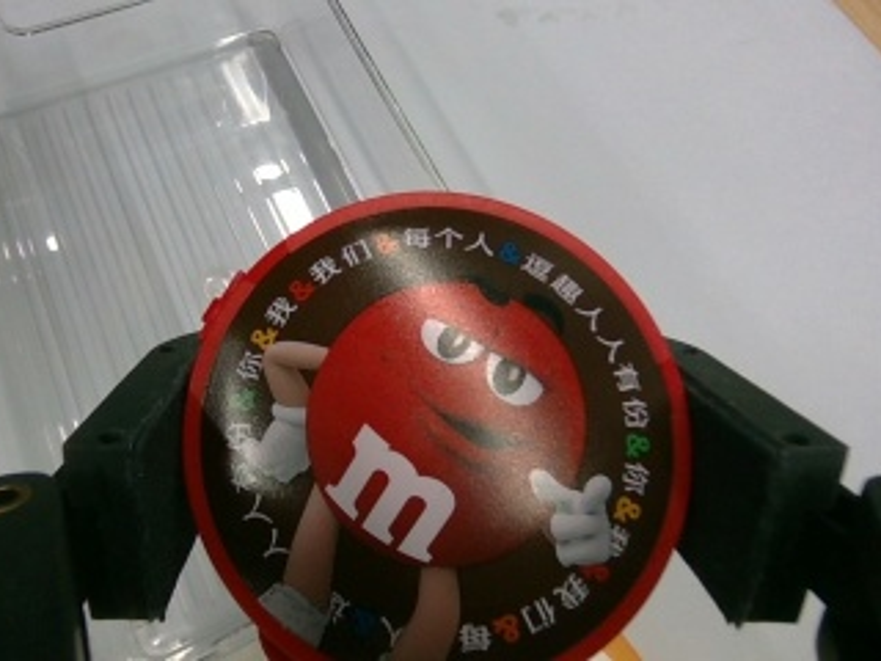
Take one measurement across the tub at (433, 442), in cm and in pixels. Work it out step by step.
Actual span ~ 5.8 cm
Opposite edges: (185, 426), (686, 426)
Span in pixels = 686 - 185 = 501 px
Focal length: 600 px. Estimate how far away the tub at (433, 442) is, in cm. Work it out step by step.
Depth = focal length * actual span / span in pixels = 600 * 5.8 / 501 = 6.9 cm
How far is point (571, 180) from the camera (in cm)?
28.8
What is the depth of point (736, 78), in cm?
31.7
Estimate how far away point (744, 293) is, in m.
0.272
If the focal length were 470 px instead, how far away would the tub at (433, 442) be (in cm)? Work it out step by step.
Depth = focal length * actual span / span in pixels = 470 * 5.8 / 501 = 5.4 cm
